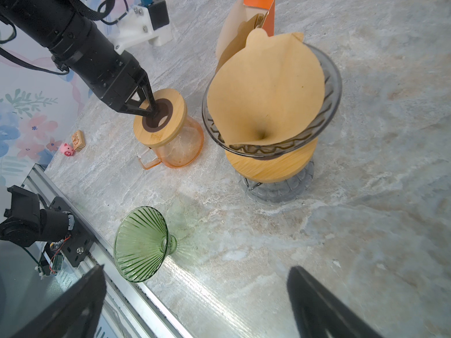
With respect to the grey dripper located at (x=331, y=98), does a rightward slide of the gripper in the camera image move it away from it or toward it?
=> Toward it
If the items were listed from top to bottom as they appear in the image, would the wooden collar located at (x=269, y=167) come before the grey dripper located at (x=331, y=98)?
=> No
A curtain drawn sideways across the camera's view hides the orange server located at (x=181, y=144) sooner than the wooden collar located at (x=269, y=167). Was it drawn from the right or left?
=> Left
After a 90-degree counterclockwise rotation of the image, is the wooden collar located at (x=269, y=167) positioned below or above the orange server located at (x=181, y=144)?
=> Above
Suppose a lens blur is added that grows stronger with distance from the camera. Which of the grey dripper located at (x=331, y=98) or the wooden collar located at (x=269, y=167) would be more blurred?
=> The wooden collar
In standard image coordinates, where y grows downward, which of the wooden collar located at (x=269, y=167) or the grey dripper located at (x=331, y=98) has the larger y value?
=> The wooden collar
